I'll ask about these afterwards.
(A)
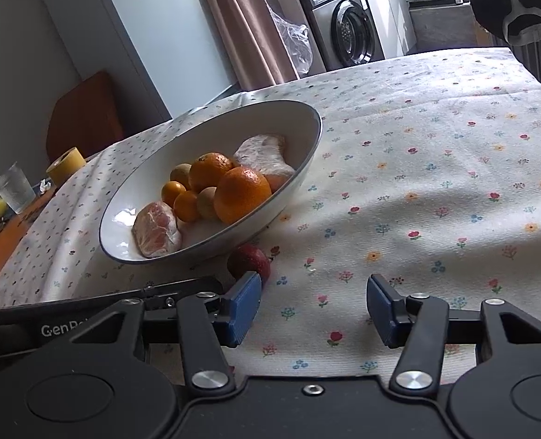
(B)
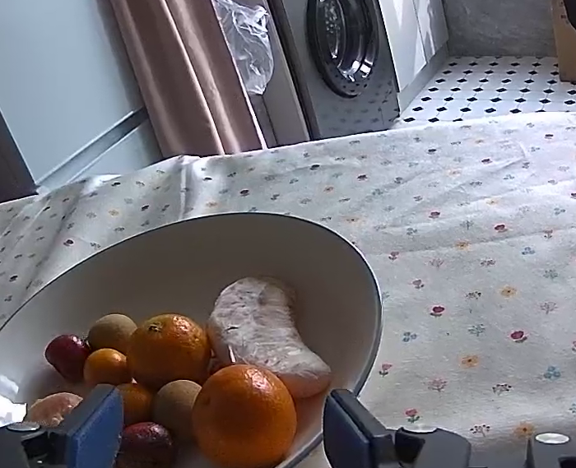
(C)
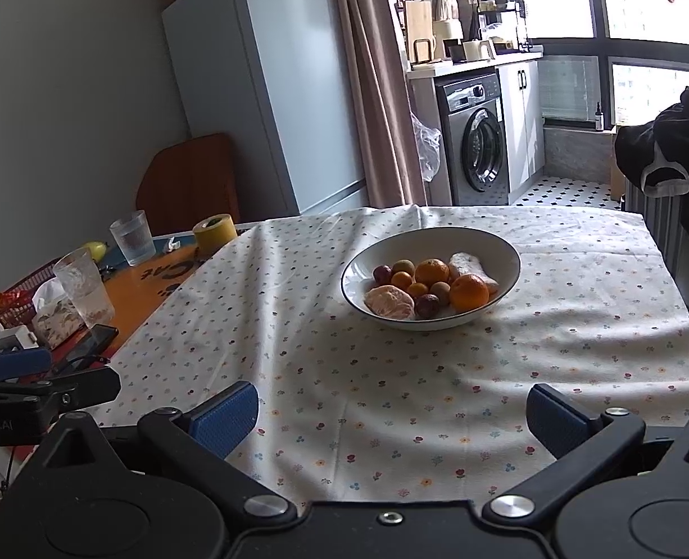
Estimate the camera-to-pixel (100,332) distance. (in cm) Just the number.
58.6

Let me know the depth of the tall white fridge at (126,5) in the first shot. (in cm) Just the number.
85.3

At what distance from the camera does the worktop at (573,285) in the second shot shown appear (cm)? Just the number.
28.1

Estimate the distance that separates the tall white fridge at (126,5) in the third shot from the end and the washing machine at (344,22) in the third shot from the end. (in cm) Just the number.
117.9

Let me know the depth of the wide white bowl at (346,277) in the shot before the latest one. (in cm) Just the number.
28.5

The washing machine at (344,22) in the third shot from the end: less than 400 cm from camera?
yes

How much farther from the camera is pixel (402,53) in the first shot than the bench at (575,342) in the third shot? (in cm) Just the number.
179.2

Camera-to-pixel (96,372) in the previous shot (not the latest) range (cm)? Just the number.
28.6

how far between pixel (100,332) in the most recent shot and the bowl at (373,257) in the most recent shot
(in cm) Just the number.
44.7

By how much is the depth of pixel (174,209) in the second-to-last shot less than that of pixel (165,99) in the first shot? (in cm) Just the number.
57.6

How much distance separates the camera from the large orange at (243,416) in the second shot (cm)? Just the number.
21.9

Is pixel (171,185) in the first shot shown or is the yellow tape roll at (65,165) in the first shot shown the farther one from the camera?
yellow tape roll at (65,165) in the first shot shown

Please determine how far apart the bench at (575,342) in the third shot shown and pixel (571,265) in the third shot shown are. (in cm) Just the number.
14.7

